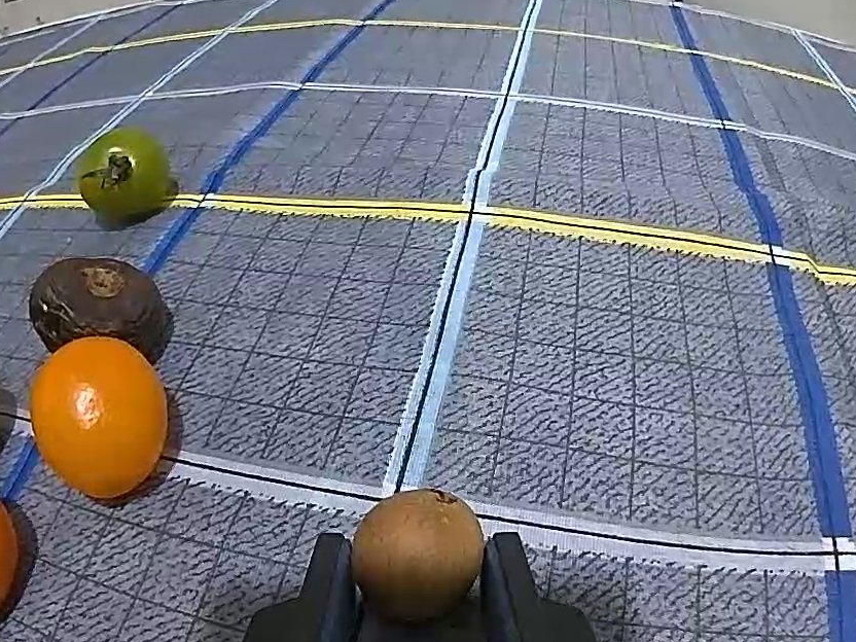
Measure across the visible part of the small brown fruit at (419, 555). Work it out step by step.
Physical size ≈ 2.4 cm
Edge pixels: (390, 497), (447, 611)
Size in the image = sqrt((447 - 390)^2 + (611 - 497)^2) = 127 px
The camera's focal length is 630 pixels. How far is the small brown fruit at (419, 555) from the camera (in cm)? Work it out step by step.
Depth = focal length * physical size / size in the image = 630 * 2.4 / 127 = 11.9 cm
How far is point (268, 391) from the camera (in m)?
0.165
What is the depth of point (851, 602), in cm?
11.3
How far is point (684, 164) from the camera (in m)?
0.228
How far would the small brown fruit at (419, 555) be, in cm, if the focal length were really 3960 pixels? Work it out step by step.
Depth = focal length * physical size / size in the image = 3960 * 2.4 / 127 = 74.8 cm
